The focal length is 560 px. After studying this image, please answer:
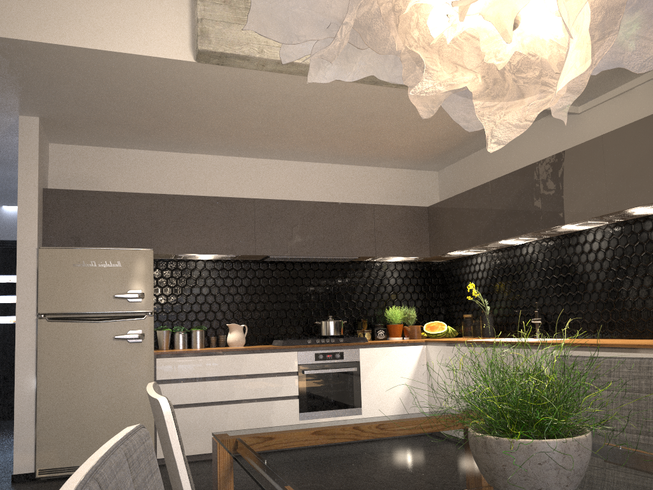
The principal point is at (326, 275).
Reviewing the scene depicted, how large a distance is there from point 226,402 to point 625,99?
12.4ft

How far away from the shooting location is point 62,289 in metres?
4.23

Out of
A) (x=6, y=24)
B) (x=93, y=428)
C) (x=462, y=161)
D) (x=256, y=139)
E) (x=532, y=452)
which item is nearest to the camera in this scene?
(x=532, y=452)

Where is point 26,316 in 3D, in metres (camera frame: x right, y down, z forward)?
(-2.23, 0.30, 4.20)

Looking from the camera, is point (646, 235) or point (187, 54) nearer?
point (187, 54)

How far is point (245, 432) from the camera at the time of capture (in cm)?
180

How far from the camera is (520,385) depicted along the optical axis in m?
1.11

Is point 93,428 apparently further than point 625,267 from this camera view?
Yes

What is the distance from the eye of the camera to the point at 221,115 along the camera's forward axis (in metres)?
4.44

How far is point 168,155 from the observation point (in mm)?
5293

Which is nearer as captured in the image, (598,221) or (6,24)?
(6,24)

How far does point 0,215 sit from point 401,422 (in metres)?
7.04

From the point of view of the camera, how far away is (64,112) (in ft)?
14.0

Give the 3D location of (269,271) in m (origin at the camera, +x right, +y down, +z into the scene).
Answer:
(-0.56, -0.04, 5.51)

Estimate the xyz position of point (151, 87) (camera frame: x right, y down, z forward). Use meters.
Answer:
(-1.21, -1.30, 3.89)

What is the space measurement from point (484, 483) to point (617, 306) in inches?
132

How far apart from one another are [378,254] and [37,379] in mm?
3142

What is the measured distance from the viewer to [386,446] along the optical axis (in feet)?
5.03

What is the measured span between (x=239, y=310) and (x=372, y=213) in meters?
1.60

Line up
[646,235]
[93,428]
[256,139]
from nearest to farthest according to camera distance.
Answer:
[646,235]
[93,428]
[256,139]

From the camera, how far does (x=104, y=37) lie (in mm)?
3369

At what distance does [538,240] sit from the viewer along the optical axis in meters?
4.76

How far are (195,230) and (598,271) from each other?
3277 millimetres
